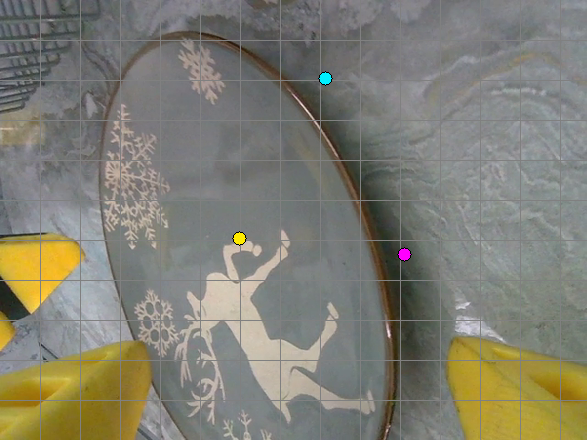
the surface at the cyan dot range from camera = 5 inches.
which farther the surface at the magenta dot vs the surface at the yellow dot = The surface at the yellow dot.
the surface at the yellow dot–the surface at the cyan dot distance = 3 inches.
